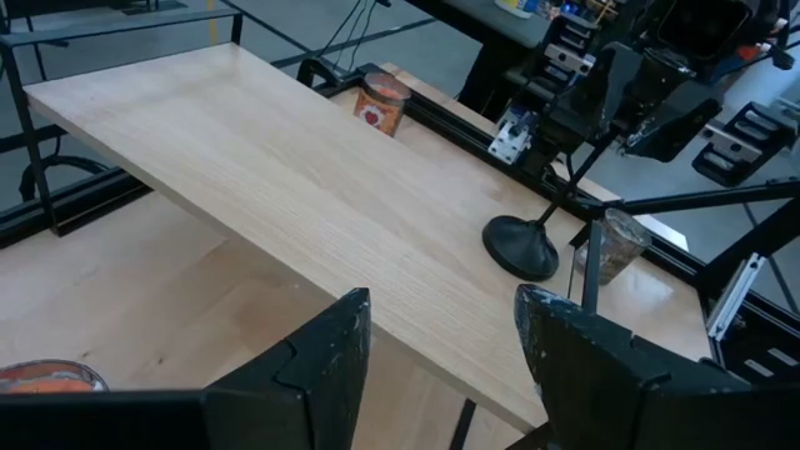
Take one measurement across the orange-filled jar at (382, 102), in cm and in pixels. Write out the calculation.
Physical size ~ 7.2 cm
Endpoints: (358, 93), (403, 110)
Size in pixels = sqrt((403 - 358)**2 + (110 - 93)**2) = 48 px
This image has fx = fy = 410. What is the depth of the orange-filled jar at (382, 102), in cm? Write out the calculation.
Distance = focal length * physical size / size in pixels = 410 * 7.2 / 48 = 61.5 cm
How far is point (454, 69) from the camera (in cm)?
310.3
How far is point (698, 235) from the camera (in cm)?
201.0
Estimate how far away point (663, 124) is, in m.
0.265
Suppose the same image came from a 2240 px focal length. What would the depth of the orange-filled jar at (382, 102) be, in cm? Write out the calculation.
Distance = focal length * physical size / size in pixels = 2240 * 7.2 / 48 = 336.0 cm
